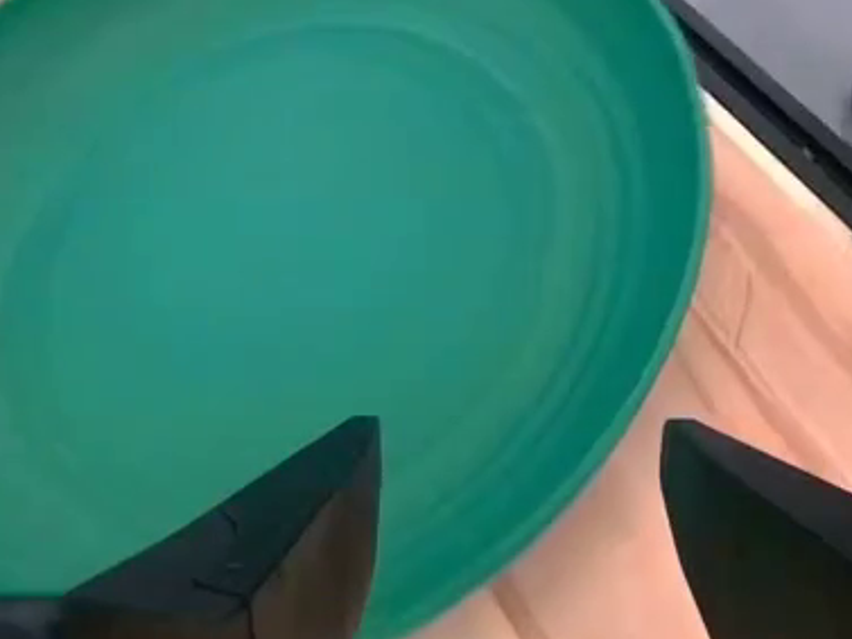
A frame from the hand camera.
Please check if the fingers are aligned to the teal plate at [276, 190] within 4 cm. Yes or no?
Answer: no
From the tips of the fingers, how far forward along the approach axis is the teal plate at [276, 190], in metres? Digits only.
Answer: 0.142
